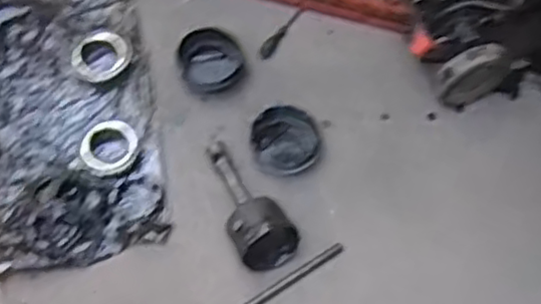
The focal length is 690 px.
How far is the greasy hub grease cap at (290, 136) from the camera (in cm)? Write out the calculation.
Opposite edges: (249, 141), (322, 141)
True span parallel to the image plane ≈ 16.8 cm
Apparent span = 322 − 249 = 73 px
Distance = focal length × true span ÷ apparent span = 690 × 16.8 ÷ 73 = 158.8 cm
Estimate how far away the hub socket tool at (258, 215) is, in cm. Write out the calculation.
Opposite edges: (207, 148), (290, 259)
True span parallel to the image plane ≈ 30.0 cm
Apparent span = √((290 − 207)² + (259 − 148)²) = 139 px
Distance = focal length × true span ÷ apparent span = 690 × 30.0 ÷ 139 = 148.9 cm
